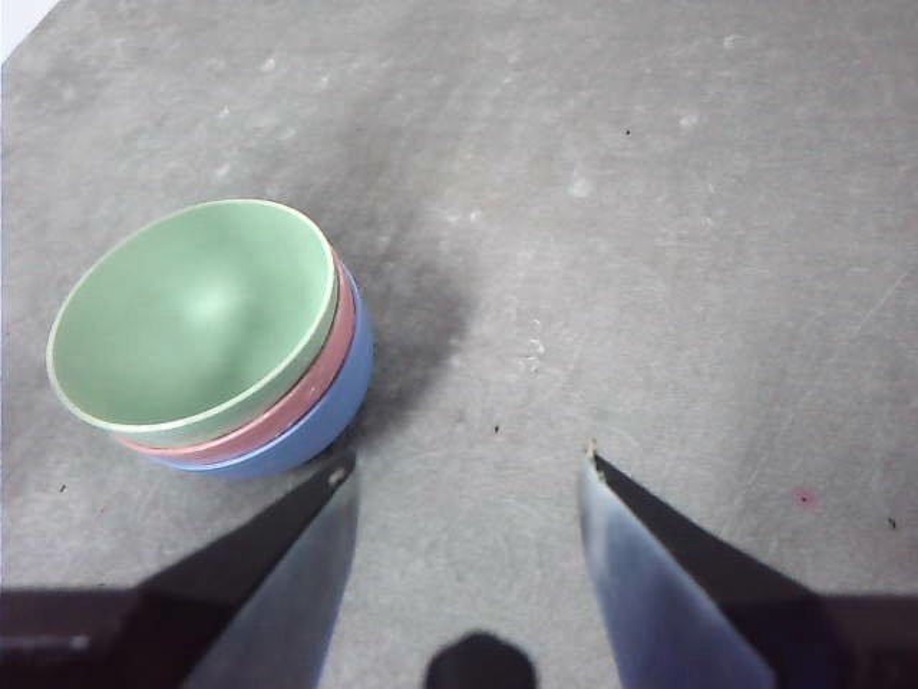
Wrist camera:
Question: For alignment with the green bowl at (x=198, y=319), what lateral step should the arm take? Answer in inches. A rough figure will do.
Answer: I'd say 7 in to the left.

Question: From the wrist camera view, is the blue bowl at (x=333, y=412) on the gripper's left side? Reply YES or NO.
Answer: YES

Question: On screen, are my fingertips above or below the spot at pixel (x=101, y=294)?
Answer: The fingertips appear below the spot at pixel (x=101, y=294) in the picture.

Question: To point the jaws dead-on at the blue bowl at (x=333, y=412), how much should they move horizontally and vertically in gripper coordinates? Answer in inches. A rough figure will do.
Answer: It's 3 in to the left and 3 in down in the gripper's frame.

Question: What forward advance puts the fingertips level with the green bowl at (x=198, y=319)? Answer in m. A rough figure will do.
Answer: Looks like 0.27 m.

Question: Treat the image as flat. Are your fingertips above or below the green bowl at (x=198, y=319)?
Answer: In the image, the fingertips are below the green bowl at (x=198, y=319).

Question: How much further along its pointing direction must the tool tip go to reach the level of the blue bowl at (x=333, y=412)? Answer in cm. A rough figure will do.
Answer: Approx. 19 cm.

